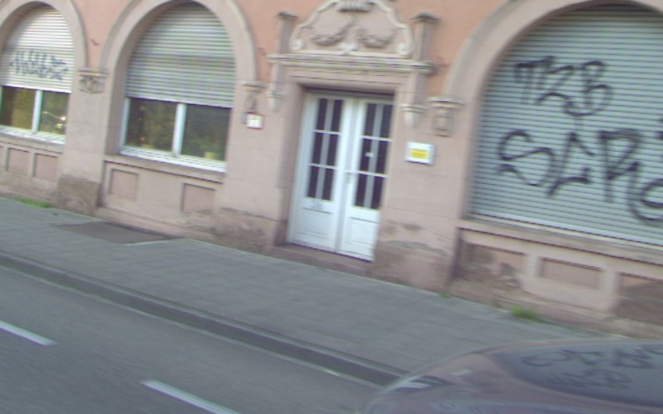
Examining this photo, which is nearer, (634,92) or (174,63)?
(634,92)

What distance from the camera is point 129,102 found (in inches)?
444

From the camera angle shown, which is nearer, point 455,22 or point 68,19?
point 455,22

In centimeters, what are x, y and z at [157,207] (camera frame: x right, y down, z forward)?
(-273, 0, 1053)

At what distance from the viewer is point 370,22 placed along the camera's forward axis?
8.51 m

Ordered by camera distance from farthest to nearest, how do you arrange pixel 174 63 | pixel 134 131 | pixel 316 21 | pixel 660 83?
1. pixel 134 131
2. pixel 174 63
3. pixel 316 21
4. pixel 660 83

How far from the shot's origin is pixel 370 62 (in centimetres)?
840

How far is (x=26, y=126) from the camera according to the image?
12980 mm

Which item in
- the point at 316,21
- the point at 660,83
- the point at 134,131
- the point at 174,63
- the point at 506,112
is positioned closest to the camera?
the point at 660,83

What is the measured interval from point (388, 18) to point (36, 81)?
7.44 m

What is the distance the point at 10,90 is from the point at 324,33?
775 centimetres

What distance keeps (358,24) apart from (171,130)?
156 inches

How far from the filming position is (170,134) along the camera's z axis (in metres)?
10.9

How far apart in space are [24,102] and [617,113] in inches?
439

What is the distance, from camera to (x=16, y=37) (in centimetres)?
1280

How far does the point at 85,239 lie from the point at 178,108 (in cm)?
258

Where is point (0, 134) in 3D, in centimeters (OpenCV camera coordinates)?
(-651, -136, 1310)

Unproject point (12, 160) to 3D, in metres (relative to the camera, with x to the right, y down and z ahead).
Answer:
(-5.95, -0.84, 12.48)

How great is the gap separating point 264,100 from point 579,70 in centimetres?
416

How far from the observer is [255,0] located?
947 cm

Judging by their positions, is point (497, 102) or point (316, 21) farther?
point (316, 21)

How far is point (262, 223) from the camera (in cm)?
936

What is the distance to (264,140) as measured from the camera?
9389mm
